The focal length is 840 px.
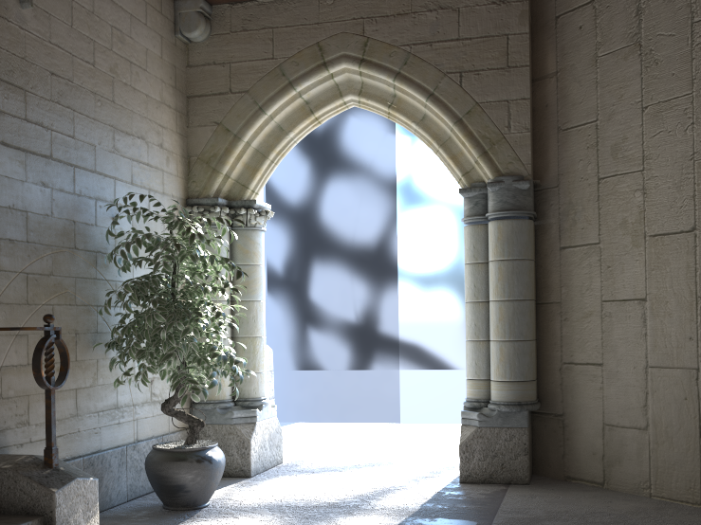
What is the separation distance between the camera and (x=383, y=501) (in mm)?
4288

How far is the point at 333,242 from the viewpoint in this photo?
705cm

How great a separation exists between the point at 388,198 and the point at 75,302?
11.0 feet

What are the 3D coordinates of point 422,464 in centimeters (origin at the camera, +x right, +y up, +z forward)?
(48, -134, 545)

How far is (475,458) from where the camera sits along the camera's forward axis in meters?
4.75

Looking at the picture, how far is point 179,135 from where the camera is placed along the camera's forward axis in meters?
5.30

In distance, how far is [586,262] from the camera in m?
4.70

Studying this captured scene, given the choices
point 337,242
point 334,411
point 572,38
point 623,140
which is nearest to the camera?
point 623,140

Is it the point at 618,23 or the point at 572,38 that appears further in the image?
the point at 572,38

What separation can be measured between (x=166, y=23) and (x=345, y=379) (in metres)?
6.89

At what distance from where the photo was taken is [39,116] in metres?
3.94

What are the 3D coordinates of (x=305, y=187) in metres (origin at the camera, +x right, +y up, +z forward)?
(-0.37, 0.63, 7.15)

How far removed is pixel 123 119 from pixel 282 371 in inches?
286

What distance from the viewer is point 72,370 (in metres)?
4.06

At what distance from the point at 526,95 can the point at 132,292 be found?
2.46m

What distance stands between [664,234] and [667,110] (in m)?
0.63

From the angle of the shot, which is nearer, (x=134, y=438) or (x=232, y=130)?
(x=134, y=438)

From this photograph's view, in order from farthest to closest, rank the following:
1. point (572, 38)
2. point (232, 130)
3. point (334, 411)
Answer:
1. point (334, 411)
2. point (232, 130)
3. point (572, 38)

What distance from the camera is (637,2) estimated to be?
4472mm

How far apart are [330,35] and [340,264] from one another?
2292 mm

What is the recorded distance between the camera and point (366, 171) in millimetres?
7022

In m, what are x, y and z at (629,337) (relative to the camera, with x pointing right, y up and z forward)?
(1.48, -0.40, 4.41)

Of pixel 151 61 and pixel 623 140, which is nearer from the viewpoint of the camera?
pixel 623 140
